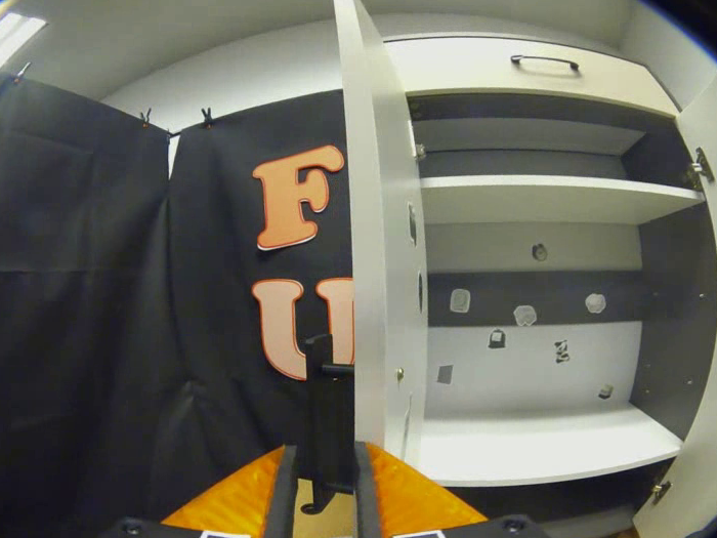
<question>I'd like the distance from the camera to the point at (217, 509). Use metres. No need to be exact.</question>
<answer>Roughly 0.07 metres.</answer>
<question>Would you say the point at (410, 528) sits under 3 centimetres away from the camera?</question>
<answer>No.</answer>
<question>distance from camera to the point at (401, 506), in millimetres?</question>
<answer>Roughly 72 millimetres.</answer>
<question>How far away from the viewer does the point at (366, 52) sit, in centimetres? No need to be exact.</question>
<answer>Roughly 13 centimetres.</answer>
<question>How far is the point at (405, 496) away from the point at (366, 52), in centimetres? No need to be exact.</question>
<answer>Roughly 21 centimetres.</answer>
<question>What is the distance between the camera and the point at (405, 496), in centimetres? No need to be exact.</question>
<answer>Roughly 8 centimetres.</answer>
